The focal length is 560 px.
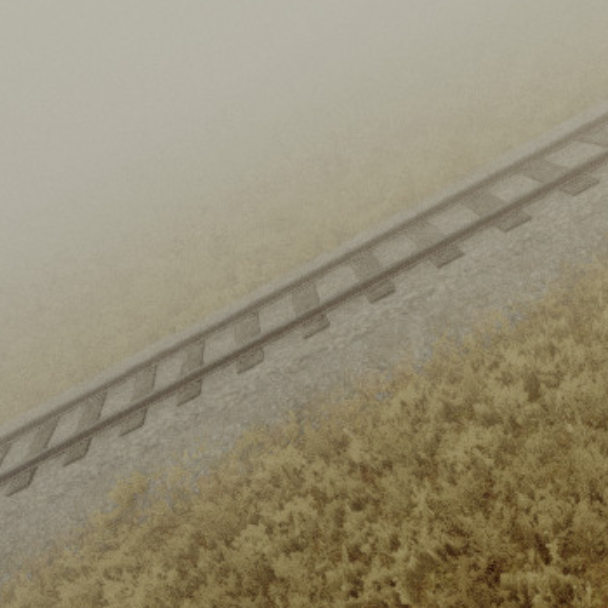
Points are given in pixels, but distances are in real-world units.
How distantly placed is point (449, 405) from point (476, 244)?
321 centimetres

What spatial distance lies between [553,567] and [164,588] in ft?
14.7

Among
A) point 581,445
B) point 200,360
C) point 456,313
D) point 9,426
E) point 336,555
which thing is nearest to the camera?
point 581,445

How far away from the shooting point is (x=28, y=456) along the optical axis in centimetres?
1063

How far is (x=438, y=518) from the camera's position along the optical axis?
18.3ft

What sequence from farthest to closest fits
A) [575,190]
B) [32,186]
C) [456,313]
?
[32,186] → [575,190] → [456,313]

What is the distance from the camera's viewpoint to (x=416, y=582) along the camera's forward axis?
511 centimetres

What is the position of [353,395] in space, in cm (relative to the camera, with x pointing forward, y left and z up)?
(776, -72, -131)

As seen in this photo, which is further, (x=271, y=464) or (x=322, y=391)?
(x=322, y=391)

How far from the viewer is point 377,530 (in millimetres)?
5946

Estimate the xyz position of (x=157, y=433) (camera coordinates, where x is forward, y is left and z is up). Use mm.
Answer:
(9130, 2284, -2112)

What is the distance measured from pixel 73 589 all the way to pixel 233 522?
86.8 inches

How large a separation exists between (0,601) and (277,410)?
4.78 meters

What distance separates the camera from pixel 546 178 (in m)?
9.63

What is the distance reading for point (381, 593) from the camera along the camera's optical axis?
5074 mm

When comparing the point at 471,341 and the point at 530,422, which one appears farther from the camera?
the point at 471,341

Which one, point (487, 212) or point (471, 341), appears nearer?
point (471, 341)

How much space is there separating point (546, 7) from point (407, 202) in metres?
15.9

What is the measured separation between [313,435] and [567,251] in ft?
14.7

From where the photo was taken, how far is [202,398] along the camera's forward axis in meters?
9.25

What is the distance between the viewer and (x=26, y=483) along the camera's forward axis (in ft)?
31.8
